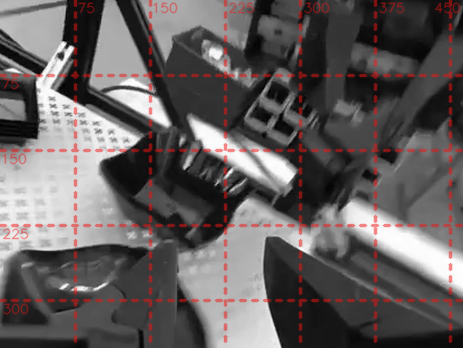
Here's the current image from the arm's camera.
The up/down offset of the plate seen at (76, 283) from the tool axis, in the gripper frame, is four centimetres down.
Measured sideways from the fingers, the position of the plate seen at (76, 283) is six centimetres to the left.
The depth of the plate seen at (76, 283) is sixteen centimetres.
